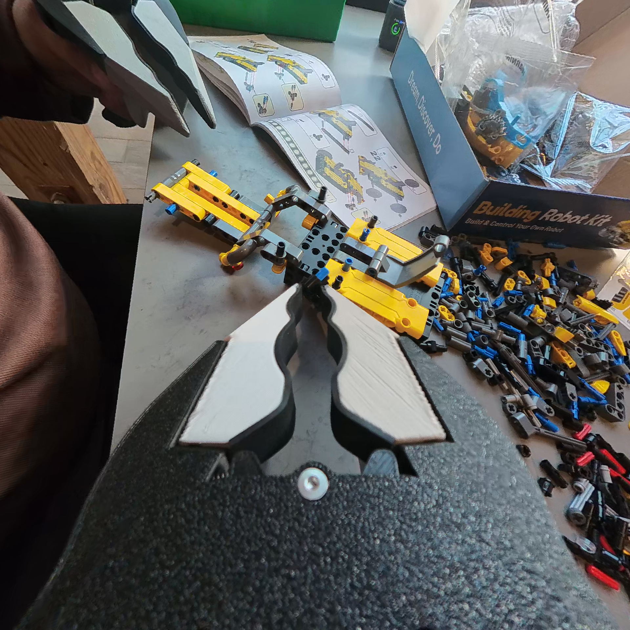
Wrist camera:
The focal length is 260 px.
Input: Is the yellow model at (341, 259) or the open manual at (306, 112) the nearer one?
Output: The yellow model
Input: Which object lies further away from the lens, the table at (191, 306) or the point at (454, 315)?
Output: The point at (454, 315)
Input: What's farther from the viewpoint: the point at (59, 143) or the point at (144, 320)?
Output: The point at (59, 143)
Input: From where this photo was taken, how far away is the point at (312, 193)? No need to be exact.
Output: 0.20 meters
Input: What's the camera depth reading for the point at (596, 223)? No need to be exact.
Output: 0.25 meters
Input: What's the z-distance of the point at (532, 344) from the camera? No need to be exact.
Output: 0.20 meters
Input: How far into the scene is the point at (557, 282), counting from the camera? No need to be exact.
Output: 0.25 meters
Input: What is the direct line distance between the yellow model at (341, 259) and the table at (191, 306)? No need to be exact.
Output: 0.10 meters
